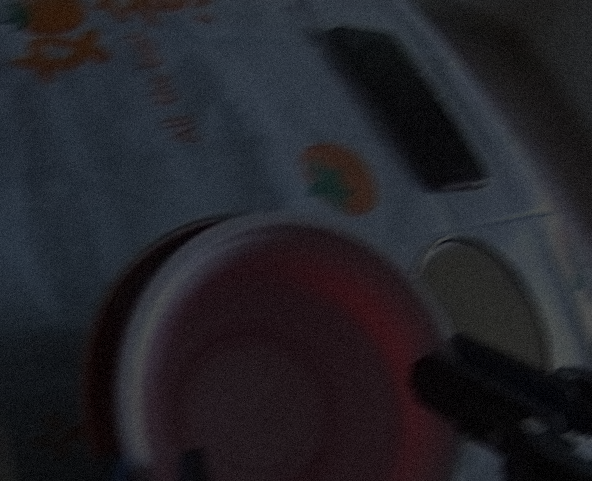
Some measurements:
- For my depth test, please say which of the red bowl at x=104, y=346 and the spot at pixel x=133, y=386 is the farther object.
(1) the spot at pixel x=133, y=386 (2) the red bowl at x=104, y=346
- 2
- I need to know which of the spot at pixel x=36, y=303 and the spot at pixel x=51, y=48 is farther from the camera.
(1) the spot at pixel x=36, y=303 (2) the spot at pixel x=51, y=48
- 2
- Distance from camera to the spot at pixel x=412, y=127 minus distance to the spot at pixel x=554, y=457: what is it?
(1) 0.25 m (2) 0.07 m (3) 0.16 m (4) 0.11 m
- 1
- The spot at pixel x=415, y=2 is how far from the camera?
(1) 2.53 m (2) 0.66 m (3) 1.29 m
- 1
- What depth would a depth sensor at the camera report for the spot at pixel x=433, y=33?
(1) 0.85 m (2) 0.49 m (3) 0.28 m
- 2
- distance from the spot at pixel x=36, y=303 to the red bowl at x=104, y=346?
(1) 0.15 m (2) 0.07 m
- 2
